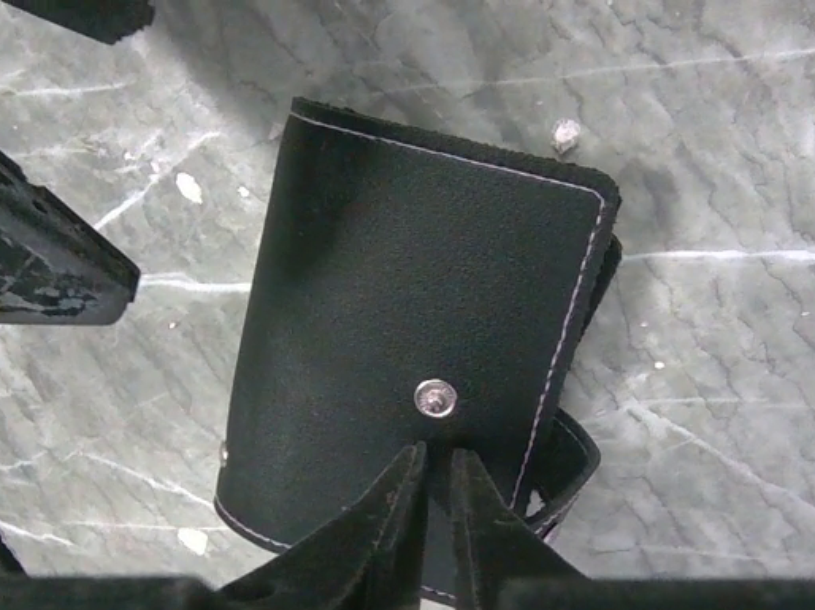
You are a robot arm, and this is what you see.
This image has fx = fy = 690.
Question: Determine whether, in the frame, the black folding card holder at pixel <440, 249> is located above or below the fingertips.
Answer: Above

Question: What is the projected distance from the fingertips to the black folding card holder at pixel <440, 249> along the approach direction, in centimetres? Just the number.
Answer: 2.5

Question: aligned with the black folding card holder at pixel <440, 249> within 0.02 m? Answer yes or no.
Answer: No

